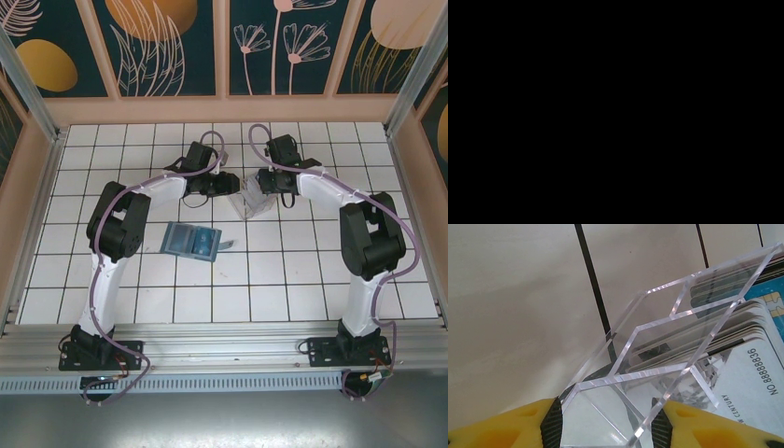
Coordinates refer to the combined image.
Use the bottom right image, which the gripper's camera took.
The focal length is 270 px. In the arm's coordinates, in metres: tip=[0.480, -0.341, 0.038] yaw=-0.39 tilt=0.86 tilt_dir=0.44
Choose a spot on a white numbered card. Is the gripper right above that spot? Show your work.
White numbered card: at (752, 374)
Going straight down, the gripper lands at: (567, 400)
Gap right in the image ≈ 0.041 m
Gap up in the image ≈ 0.013 m
Image right, in the arm's axes = (cos(yaw), sin(yaw)) = (cos(-0.39), sin(-0.39)) = (0.925, -0.380)
Image up, in the arm's axes = (-sin(yaw), cos(yaw)) = (0.380, 0.925)
Move = gap right * image right + gap up * image up = 0.041 * (0.925, -0.380) + 0.013 * (0.380, 0.925) = (0.043, -0.004) m
Goal = tip + move = (0.480, -0.341) + (0.043, -0.004) = (0.523, -0.345) m
Length of the move = sqrt(0.043^2 + (-0.004)^2) = 0.043 m
Lined up (within 0.02 m)? 0.043 >= 0.02, so no
